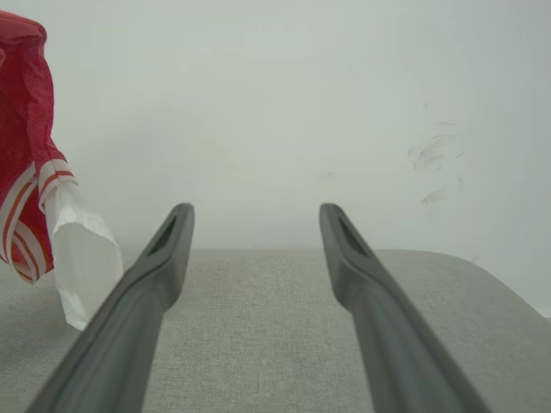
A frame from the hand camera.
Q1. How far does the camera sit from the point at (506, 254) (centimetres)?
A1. That's 71.8 cm.

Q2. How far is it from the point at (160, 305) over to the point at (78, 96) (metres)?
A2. Around 0.617 m.

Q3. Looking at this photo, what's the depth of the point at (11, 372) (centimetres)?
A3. Estimated at 25.4 cm.

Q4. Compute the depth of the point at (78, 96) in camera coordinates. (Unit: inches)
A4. It's roughly 21.5 in from the lens.

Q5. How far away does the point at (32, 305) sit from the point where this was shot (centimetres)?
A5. About 33.3 cm.

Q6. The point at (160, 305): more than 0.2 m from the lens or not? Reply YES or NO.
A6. NO.

